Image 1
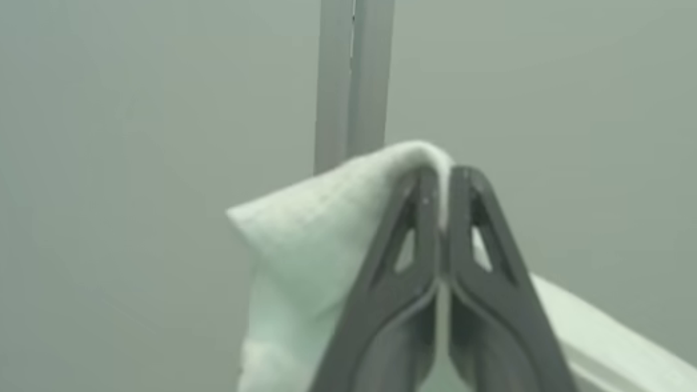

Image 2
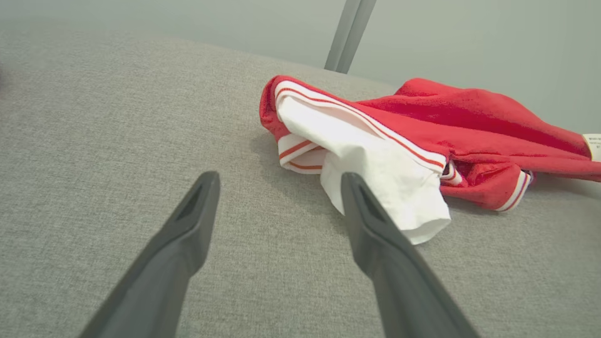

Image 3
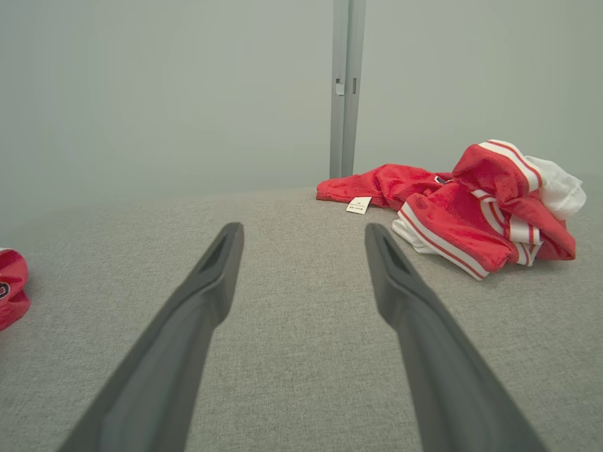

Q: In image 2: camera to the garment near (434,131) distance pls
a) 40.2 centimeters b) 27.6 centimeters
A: b
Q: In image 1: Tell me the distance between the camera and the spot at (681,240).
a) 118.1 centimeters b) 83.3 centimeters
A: b
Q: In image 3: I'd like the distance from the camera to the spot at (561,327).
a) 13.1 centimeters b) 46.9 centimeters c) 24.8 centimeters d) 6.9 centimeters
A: c
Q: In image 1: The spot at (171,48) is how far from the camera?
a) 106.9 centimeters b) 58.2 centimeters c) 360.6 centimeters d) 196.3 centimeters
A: b
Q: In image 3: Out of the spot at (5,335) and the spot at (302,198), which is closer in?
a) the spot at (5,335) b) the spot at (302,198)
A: a
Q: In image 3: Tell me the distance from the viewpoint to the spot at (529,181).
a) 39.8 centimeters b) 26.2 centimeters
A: b
